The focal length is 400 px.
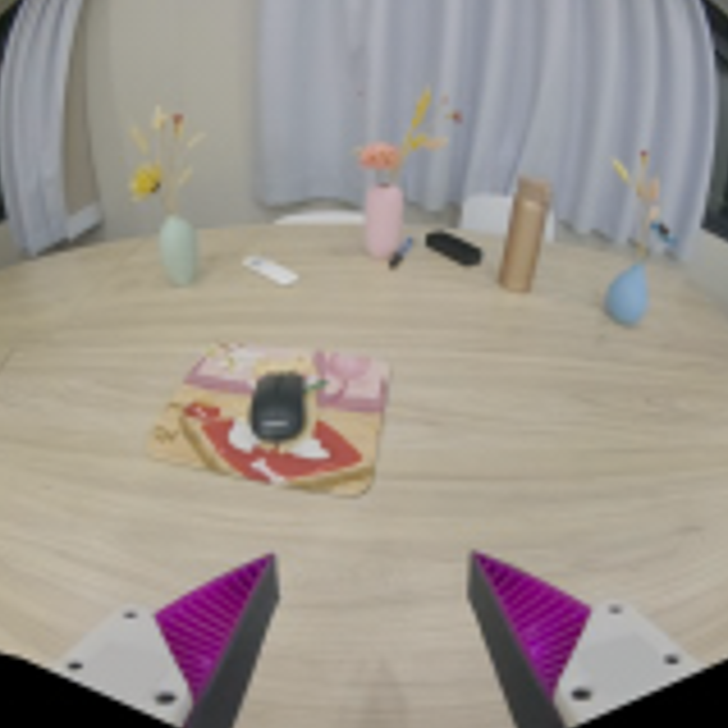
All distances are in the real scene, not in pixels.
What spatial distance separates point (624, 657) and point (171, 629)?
0.12 meters

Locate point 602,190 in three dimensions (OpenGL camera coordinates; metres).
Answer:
(0.835, 0.653, -1.146)

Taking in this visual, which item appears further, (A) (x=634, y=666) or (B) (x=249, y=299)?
(B) (x=249, y=299)

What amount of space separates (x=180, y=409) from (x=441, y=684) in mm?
397

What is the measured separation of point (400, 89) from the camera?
1.01 metres

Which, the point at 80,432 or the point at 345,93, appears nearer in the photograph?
the point at 80,432

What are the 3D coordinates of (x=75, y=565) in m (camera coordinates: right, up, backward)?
(-0.286, -0.184, -0.274)

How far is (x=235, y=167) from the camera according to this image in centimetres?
120.1

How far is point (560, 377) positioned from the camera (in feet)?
1.69

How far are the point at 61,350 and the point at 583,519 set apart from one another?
0.79 meters

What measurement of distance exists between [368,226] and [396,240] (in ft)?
0.19

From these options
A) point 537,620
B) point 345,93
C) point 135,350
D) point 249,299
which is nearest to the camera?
point 537,620

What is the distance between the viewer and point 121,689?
52 mm

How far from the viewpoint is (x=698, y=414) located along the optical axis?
46.9cm

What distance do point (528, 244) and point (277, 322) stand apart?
0.44 m

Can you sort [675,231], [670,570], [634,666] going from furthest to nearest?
[675,231] > [670,570] > [634,666]

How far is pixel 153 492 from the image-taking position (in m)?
0.35

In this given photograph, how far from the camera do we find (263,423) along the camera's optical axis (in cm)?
39.2

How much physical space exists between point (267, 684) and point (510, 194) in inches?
56.84

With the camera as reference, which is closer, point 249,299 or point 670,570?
point 670,570

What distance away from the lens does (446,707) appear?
209 millimetres

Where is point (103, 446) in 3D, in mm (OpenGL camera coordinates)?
(-309, -87, -392)

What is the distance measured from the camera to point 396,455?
1.324 ft
